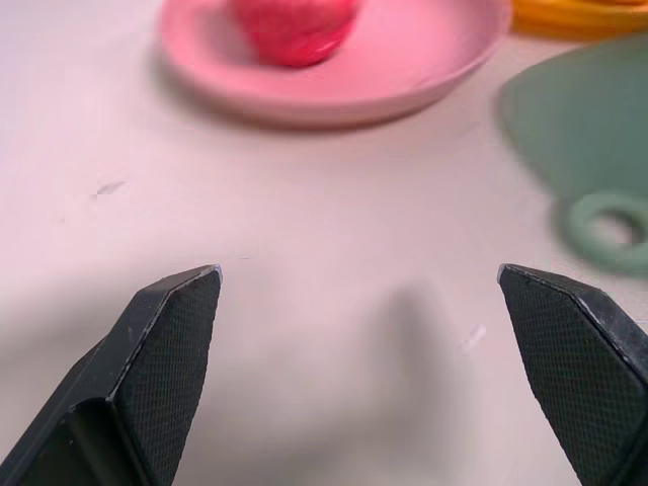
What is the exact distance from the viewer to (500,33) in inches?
7.99

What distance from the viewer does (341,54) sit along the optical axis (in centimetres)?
22.6

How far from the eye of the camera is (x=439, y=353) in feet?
0.40

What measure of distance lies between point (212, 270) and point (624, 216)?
0.15 metres

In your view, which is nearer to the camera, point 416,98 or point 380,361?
point 380,361

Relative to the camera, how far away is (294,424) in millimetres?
109

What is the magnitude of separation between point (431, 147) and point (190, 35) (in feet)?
0.51

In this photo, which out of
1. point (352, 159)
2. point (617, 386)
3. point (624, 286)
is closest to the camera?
point (617, 386)

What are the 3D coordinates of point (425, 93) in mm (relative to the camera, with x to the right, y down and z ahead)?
(49, -73, 193)

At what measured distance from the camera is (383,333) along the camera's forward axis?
0.13 metres

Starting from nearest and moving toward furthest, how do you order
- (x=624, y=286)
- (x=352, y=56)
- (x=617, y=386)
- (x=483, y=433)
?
(x=617, y=386) → (x=483, y=433) → (x=624, y=286) → (x=352, y=56)

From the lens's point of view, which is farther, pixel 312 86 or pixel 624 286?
pixel 312 86

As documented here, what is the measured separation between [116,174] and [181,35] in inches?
3.87

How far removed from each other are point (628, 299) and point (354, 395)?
9.6 cm

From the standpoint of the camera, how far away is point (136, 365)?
0.06 meters

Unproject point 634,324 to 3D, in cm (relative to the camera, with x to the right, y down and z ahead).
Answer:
(5.3, 1.4, 6.7)

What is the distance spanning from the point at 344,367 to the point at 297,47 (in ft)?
0.56

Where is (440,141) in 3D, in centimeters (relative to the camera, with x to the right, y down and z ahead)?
(5.4, -4.8, 18.5)

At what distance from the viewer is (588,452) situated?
0.07 m

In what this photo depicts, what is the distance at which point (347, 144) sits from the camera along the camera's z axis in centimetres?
18.6

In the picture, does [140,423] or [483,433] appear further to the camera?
[483,433]

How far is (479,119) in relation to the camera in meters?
0.19

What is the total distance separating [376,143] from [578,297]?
129 mm
